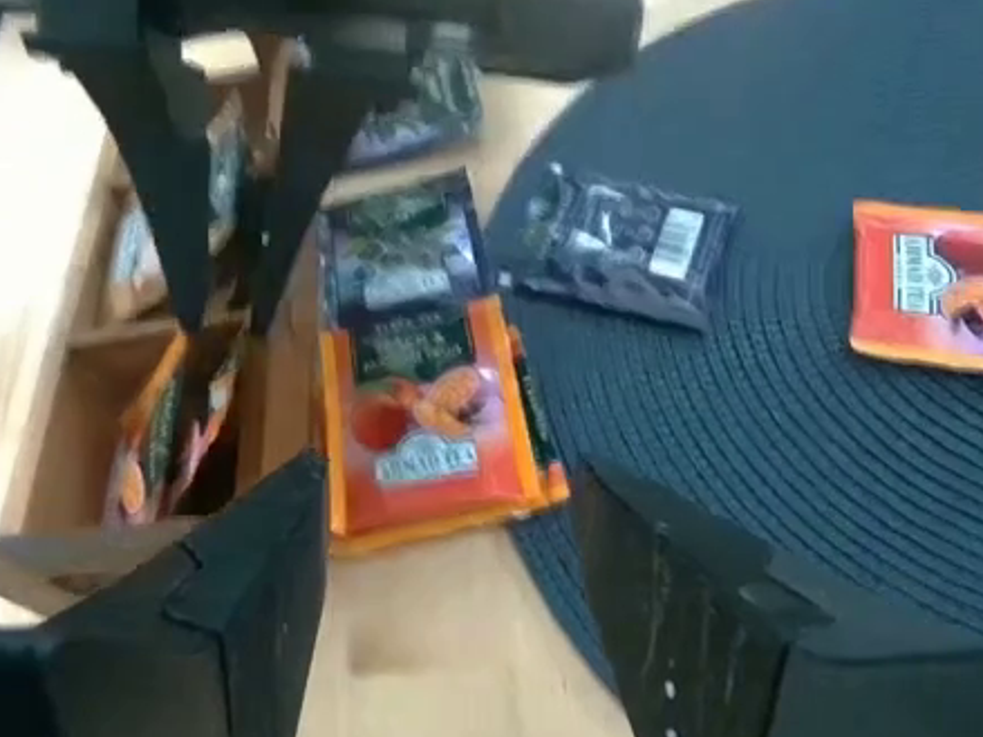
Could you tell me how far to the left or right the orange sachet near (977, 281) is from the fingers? That's 17.9 centimetres to the right.
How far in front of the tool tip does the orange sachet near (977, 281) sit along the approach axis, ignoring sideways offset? Around 13.2 centimetres to go.
